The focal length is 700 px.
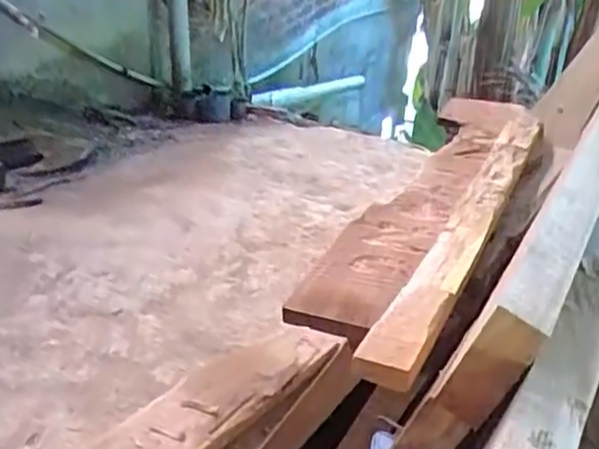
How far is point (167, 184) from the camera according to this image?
2127mm

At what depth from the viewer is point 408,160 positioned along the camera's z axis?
2599 millimetres

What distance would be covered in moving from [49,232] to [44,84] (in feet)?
2.64

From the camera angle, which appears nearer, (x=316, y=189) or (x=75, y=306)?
(x=75, y=306)

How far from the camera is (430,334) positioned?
50.8 centimetres

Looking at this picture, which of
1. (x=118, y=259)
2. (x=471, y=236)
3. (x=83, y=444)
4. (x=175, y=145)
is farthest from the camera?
(x=175, y=145)

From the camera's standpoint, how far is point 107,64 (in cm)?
265.5

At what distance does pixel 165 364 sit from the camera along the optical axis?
1.48 meters

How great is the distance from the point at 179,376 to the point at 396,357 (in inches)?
40.30

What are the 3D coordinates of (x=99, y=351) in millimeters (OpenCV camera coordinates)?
(-419, 266, 1498)

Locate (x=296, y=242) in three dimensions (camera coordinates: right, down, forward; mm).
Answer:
(-8, 50, 1904)

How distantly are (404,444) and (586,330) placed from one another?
138 mm

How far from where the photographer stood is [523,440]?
35.5 centimetres

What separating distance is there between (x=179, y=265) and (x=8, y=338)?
16.79 inches

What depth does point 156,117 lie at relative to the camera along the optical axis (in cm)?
261.1

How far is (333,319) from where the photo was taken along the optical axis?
0.56 metres

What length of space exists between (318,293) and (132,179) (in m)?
1.67

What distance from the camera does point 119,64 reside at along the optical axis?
2715 mm

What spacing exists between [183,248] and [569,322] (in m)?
1.48

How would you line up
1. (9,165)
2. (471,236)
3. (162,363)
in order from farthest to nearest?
1. (9,165)
2. (162,363)
3. (471,236)

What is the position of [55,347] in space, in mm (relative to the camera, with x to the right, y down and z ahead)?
(-508, 258, 1498)

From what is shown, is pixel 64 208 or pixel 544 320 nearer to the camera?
pixel 544 320

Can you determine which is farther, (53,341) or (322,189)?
(322,189)
